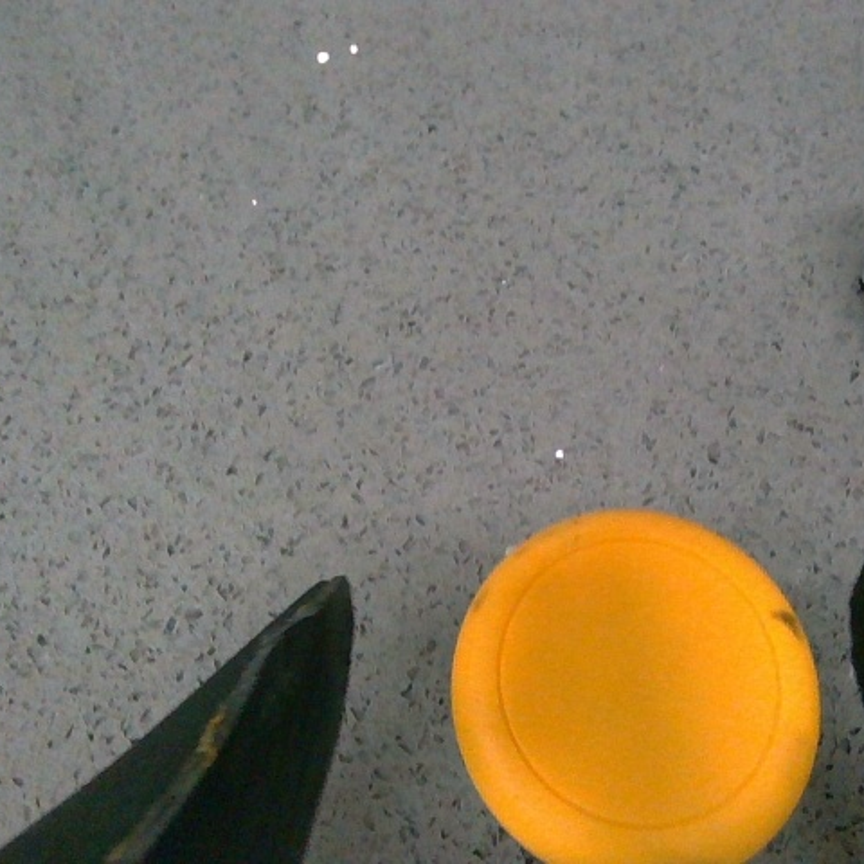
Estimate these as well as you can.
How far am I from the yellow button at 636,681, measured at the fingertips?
~2.8 cm

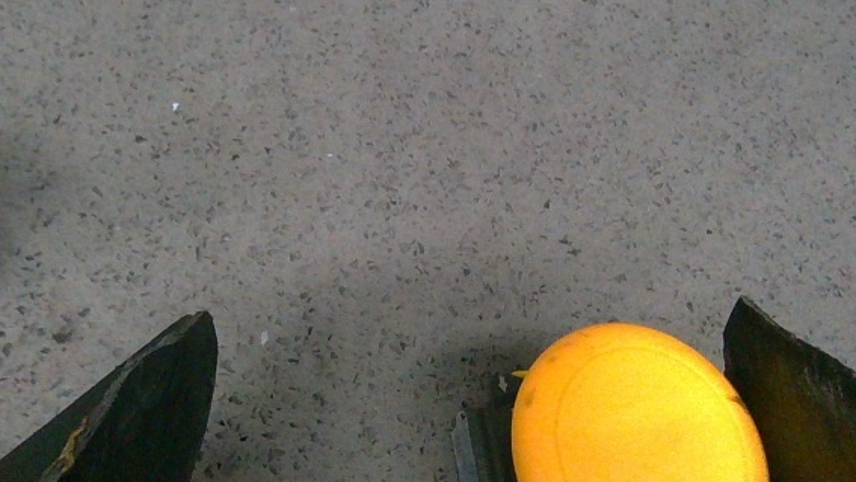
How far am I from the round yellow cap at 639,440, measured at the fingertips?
~3.3 cm

